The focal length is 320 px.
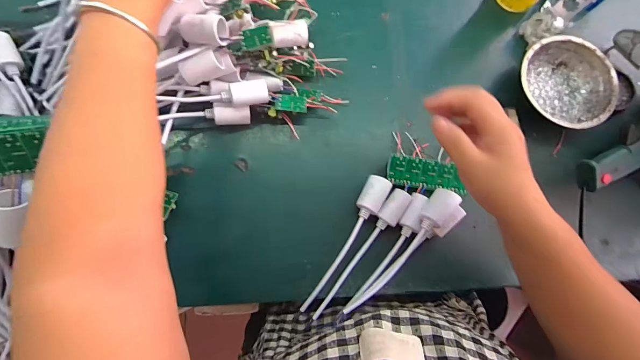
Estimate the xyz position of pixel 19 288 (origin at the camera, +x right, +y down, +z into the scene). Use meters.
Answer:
(-0.176, 0.064, 0.186)

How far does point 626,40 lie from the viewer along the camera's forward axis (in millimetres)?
422

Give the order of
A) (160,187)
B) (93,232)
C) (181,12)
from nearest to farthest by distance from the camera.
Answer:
(93,232)
(160,187)
(181,12)

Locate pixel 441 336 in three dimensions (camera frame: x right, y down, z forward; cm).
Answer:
(10.6, 13.7, 27.8)

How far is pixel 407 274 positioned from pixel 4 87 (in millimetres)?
545

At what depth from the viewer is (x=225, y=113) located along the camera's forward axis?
39.3 centimetres

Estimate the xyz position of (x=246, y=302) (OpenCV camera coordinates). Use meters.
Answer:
(-0.099, 0.164, 0.426)

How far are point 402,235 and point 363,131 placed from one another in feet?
0.48

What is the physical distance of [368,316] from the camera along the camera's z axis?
0.31 m

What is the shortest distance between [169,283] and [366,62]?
1.218ft

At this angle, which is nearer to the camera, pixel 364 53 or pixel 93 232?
pixel 93 232

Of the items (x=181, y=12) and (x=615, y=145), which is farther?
(x=615, y=145)

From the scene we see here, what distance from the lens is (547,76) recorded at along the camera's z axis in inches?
18.01

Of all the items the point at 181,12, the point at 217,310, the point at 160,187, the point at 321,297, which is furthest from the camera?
the point at 217,310

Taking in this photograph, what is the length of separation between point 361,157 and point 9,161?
1.156 ft

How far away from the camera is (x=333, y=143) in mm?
426

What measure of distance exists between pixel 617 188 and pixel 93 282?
58.5 centimetres

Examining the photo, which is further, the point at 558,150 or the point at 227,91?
the point at 558,150

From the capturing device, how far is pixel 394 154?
411 mm

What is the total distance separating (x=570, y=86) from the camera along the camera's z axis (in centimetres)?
45.8

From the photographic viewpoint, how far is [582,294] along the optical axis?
0.932 ft

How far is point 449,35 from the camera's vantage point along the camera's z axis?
467 millimetres

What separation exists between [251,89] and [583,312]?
406 mm
